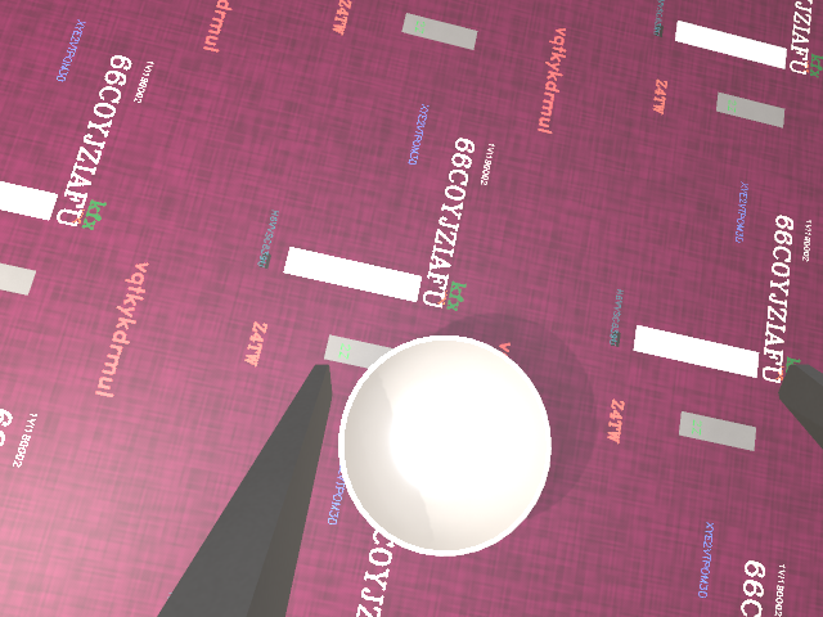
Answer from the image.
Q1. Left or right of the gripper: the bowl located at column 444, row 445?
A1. Left!

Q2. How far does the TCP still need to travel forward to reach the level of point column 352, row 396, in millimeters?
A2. Roughly 154 mm.

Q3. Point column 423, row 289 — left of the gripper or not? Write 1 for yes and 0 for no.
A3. 1

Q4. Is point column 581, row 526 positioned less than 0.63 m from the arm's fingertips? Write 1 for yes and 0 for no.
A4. 1

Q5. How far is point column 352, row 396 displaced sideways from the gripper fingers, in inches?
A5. It comes to 2.7 in left.

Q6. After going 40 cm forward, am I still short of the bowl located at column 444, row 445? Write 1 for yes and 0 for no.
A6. 0

